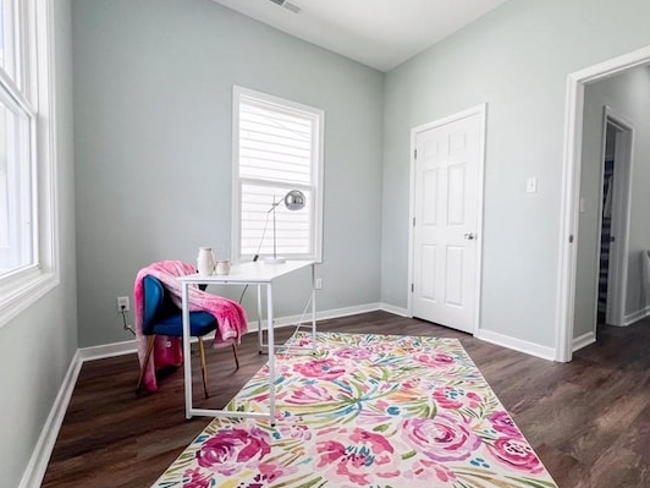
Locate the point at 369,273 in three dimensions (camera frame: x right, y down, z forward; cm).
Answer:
(57, 36, 414)

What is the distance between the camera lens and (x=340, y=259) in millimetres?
3876

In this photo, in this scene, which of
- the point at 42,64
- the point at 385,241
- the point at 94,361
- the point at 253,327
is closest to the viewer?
the point at 42,64

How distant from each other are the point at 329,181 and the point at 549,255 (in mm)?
2218

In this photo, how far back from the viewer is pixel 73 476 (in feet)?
4.56

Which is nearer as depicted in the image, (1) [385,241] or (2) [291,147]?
(2) [291,147]

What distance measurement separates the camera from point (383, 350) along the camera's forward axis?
9.00 feet

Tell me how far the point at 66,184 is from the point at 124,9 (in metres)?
1.43

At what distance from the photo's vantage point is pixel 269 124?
338 centimetres

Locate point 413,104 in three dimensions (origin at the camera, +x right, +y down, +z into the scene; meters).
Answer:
(1.01, -1.55, 3.76)

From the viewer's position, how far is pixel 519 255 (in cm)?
274

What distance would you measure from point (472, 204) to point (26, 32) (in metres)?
3.20

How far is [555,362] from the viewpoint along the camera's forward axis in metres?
2.44

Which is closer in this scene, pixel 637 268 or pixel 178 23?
pixel 178 23

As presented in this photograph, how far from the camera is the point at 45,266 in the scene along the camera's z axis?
71.6 inches

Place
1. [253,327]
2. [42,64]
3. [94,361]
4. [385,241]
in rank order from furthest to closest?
[385,241] > [253,327] > [94,361] > [42,64]

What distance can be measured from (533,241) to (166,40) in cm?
335

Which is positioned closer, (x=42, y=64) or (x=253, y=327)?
(x=42, y=64)

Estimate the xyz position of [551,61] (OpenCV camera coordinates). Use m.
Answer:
(1.75, -1.40, 2.51)

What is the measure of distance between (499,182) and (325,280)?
1.99m

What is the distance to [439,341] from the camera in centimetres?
293

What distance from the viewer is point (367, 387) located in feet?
6.85

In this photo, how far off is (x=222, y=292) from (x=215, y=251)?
1.32 ft
